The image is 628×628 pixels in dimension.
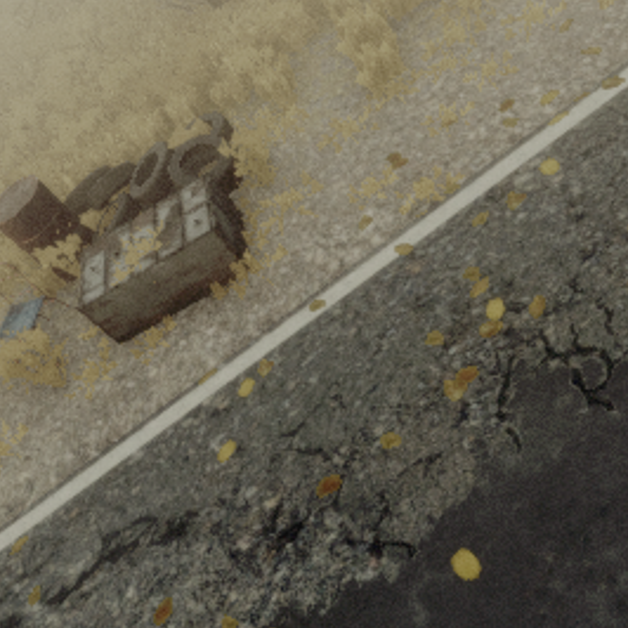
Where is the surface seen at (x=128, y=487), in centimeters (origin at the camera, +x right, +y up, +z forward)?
(-122, -115, 497)

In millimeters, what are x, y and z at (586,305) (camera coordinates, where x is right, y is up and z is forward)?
(1443, 40, 3995)

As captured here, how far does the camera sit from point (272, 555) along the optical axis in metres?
4.03

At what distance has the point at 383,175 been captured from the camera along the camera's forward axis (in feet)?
19.3

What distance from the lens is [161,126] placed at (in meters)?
8.05

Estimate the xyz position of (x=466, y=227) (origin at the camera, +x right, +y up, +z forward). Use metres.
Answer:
(0.98, 0.55, 4.85)

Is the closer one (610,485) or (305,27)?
(610,485)

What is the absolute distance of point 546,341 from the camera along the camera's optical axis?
13.1 feet

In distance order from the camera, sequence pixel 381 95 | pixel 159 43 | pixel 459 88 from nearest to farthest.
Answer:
pixel 459 88 < pixel 381 95 < pixel 159 43

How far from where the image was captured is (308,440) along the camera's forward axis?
4408 mm

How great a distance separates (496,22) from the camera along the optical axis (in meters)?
6.33

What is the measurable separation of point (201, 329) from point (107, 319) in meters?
0.81

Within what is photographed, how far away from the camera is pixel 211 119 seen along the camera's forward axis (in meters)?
7.41

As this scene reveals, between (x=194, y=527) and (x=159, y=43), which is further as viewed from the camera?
(x=159, y=43)

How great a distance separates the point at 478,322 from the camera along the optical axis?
14.1 ft

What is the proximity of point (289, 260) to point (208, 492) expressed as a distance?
201cm

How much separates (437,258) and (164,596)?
2.61m

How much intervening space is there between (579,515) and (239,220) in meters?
3.86

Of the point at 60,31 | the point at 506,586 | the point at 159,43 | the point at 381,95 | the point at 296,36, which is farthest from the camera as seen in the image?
the point at 60,31

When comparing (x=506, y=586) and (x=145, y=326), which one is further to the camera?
(x=145, y=326)

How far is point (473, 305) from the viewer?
4.40 meters

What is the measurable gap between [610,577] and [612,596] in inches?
3.0

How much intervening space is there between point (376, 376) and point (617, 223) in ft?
5.27
